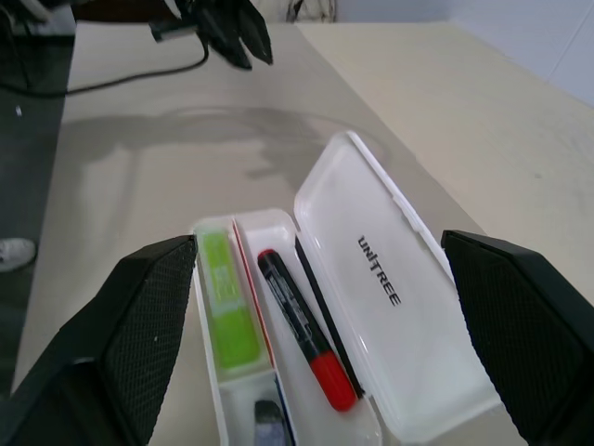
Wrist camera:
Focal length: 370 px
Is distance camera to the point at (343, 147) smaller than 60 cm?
yes
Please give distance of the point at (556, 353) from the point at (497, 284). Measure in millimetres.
approx 18 mm
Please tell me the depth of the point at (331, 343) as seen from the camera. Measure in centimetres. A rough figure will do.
Its depth is about 26 cm.
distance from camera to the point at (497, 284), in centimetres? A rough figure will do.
Depth: 8 cm.
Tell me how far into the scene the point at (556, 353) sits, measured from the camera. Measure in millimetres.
It's 60 mm away.
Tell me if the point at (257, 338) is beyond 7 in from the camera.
yes
